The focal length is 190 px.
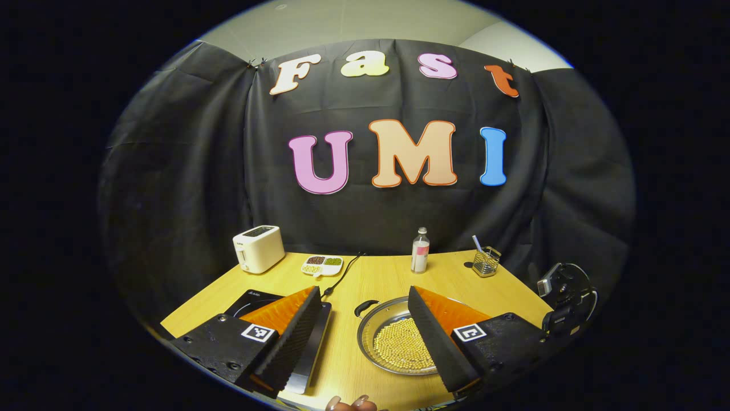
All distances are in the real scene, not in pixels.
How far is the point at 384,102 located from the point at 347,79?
22.5 cm

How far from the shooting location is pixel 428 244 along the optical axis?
594 mm

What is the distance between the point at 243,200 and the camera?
0.805m

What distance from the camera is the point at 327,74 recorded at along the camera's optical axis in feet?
2.001

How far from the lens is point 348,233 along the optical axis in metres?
0.822

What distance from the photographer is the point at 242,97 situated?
2.170 feet

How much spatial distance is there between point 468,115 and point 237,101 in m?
1.156

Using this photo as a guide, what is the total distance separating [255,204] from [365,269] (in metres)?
0.646

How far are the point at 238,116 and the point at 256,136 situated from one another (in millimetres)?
205

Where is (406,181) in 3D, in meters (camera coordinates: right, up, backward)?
(0.161, 0.126, -0.697)

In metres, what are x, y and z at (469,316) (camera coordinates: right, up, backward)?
(0.067, -0.079, -0.085)

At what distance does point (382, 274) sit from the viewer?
0.620 meters

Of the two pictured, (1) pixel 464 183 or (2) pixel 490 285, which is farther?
(1) pixel 464 183

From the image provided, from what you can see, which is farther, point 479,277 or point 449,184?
point 449,184

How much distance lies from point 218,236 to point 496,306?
3.684ft

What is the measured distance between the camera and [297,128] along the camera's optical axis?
722 millimetres

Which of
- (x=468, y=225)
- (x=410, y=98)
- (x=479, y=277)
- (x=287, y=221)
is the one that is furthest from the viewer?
(x=287, y=221)

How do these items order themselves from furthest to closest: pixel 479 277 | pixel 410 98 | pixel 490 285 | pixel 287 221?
pixel 287 221 > pixel 410 98 > pixel 479 277 > pixel 490 285

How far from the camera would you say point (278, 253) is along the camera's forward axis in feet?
2.332

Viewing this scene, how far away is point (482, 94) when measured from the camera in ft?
1.695

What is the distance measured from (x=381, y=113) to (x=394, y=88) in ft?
0.471

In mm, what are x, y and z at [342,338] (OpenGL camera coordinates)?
(-54, -341, -324)

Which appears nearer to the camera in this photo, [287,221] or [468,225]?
[468,225]
